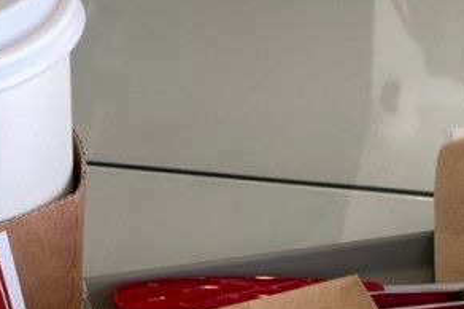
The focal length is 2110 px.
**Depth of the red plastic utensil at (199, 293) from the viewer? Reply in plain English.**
Looks like 80 cm.

